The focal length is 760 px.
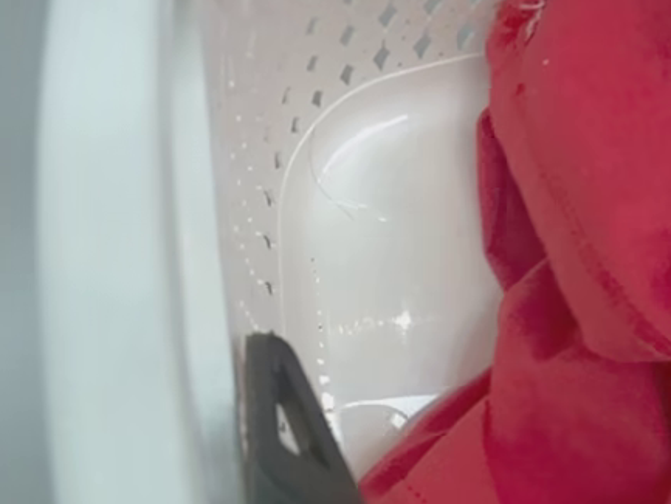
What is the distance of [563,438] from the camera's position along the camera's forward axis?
0.188 meters

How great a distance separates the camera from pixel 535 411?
7.51 inches

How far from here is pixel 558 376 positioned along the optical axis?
0.191 meters

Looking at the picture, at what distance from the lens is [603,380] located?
0.188 metres
